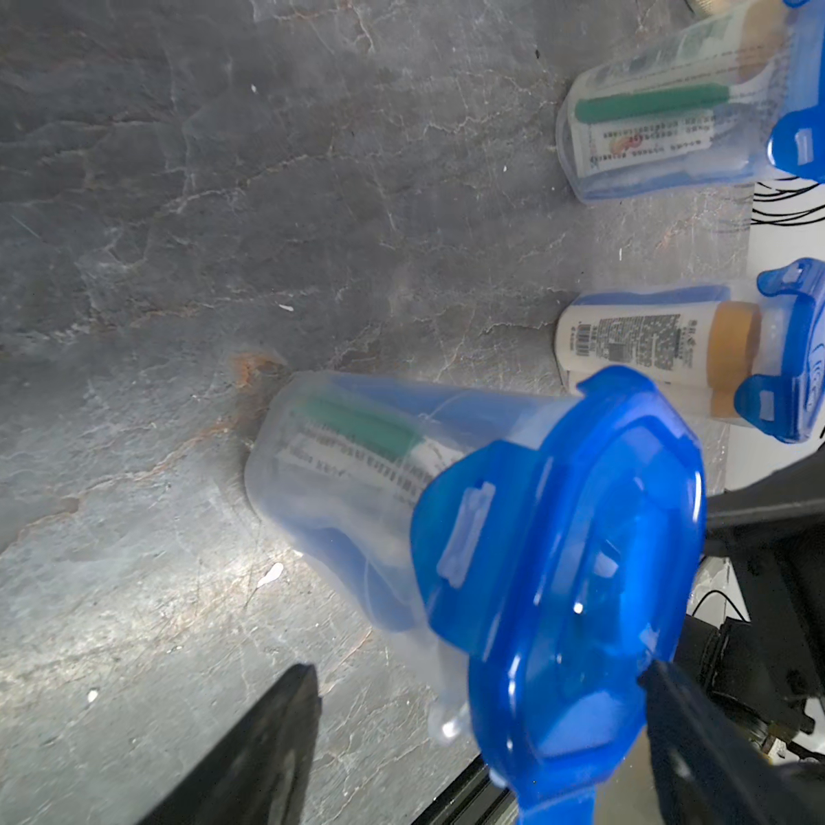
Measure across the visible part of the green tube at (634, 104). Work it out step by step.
Physical span: about 8.6 cm
Edge pixels: (575, 112), (729, 92)
Span in the image = sqrt((729 - 575)^2 + (112 - 92)^2) = 155 px
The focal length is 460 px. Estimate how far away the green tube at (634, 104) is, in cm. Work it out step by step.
Distance = focal length * physical span / span in the image = 460 * 8.6 / 155 = 25.5 cm
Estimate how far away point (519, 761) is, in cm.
8.5
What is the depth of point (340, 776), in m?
0.238
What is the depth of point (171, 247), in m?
0.155
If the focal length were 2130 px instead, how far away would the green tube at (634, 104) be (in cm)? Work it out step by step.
Distance = focal length * physical span / span in the image = 2130 * 8.6 / 155 = 118.2 cm
